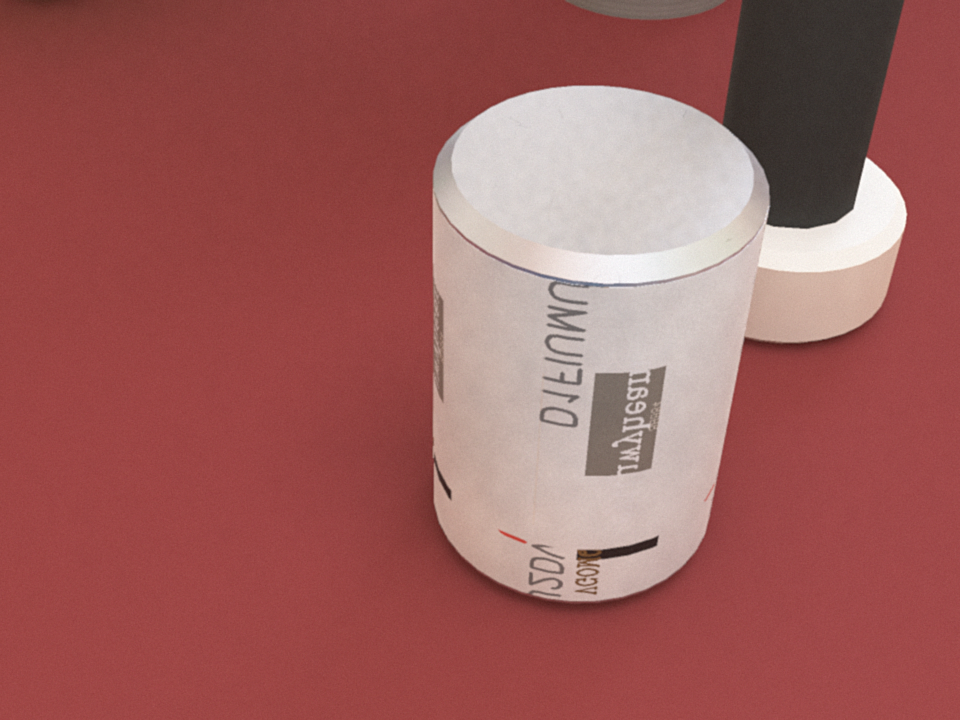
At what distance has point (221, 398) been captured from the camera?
1.329 ft

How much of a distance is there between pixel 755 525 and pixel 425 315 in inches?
4.92

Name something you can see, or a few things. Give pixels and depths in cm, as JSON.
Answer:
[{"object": "can", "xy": [587, 335], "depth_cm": 28.8}]

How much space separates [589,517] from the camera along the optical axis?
325mm

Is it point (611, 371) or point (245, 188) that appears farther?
point (245, 188)

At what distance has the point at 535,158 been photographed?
305 mm

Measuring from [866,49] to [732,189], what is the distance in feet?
0.348

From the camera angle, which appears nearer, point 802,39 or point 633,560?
point 633,560

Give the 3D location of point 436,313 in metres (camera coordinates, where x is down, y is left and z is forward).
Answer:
(-0.011, 0.010, 0.321)

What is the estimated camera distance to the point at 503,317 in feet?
0.962

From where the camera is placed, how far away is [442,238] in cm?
30.1

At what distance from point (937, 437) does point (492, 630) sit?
146 mm

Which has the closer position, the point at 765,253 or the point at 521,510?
the point at 521,510

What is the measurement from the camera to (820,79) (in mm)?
381

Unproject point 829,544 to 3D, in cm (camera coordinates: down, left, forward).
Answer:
(4.9, -9.3, 36.8)

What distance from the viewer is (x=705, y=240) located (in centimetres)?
28.4

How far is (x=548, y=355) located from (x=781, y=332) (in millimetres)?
148

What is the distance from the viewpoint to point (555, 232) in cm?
28.4
